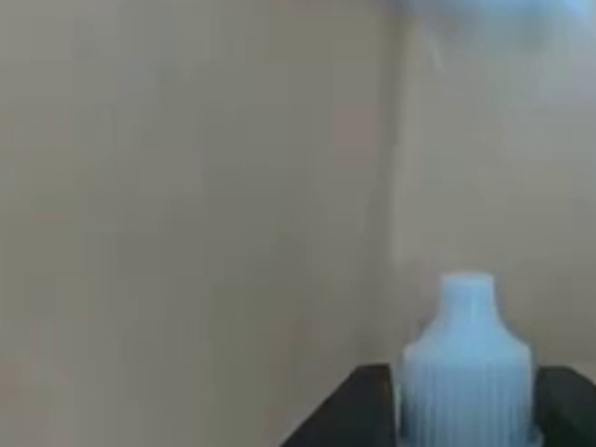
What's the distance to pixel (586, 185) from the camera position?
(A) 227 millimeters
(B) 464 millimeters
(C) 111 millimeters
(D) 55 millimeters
C

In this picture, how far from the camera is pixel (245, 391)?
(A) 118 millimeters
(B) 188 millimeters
A

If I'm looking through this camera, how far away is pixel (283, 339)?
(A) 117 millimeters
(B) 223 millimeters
A

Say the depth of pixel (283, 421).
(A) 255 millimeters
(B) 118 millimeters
B

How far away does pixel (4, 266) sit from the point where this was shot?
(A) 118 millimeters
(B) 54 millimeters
A

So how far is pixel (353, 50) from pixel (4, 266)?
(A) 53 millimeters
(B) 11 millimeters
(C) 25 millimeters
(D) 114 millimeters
A

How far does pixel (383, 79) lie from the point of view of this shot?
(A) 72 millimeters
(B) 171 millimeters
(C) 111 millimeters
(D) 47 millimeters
C

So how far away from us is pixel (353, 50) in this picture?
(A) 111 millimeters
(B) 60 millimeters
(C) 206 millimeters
A

